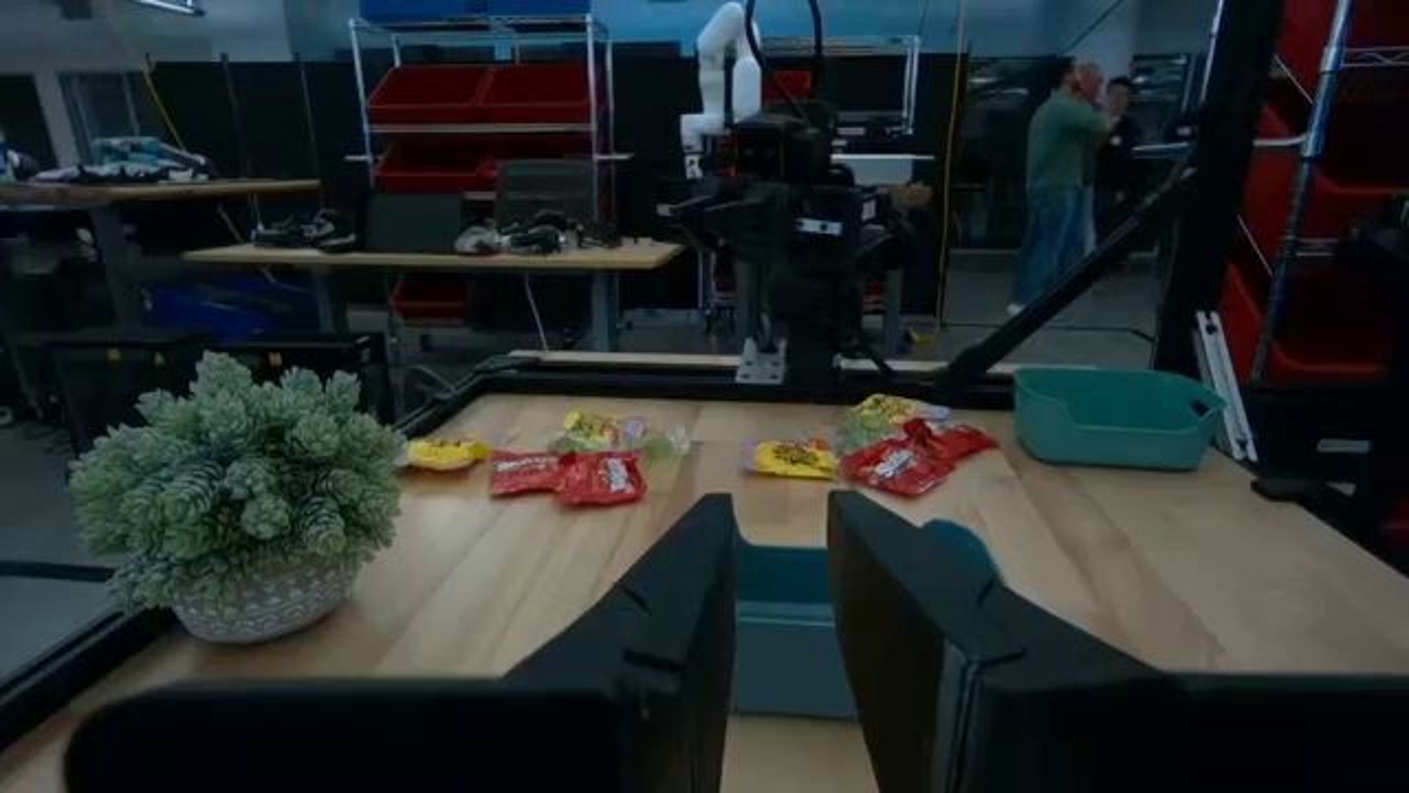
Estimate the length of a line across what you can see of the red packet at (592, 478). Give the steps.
Real size ≈ 6.2 cm
Endpoints: (562, 478), (641, 478)
Size in the image = 641 − 562 = 79 px
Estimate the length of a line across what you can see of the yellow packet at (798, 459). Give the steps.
Real size ≈ 7.2 cm
Endpoints: (752, 457), (837, 462)
Size in the image = √((837 − 752)² + (462 − 457)²) = 85 px
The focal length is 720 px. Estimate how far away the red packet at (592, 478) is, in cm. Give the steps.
Depth = focal length × real size ÷ size in the image = 720 × 6.2 ÷ 79 = 56.5 cm
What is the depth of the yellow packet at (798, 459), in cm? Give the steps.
Depth = focal length × real size ÷ size in the image = 720 × 7.2 ÷ 85 = 61.0 cm
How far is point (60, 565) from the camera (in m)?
2.036
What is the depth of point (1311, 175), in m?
1.379
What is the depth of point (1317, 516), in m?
0.518
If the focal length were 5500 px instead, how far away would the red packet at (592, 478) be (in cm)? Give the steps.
Depth = focal length × real size ÷ size in the image = 5500 × 6.2 ÷ 79 = 431.6 cm
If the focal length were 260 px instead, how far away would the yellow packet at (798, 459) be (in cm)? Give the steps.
Depth = focal length × real size ÷ size in the image = 260 × 7.2 ÷ 85 = 22.0 cm
